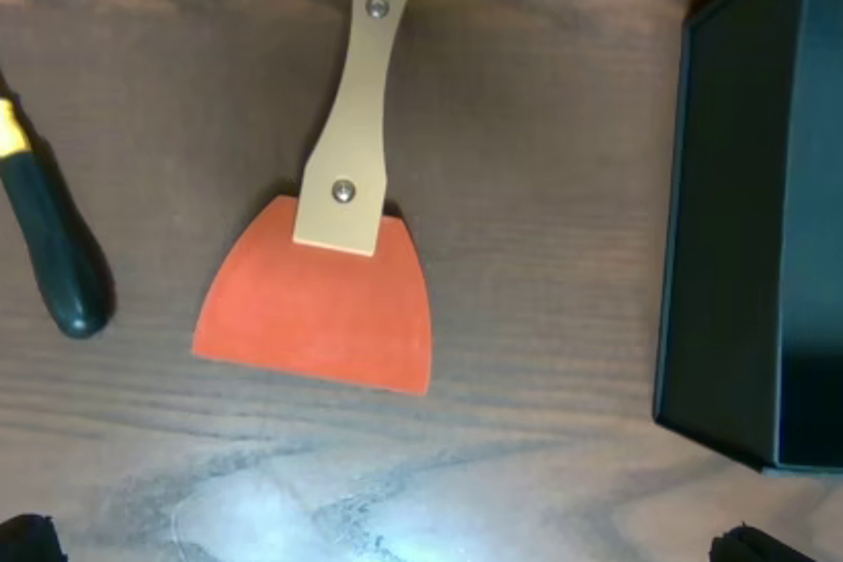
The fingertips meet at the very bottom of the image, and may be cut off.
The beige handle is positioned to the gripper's left.
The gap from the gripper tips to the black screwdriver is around 8.3 inches.
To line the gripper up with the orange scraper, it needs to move 1.2 inches left.
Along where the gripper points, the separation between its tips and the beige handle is 7.7 inches.
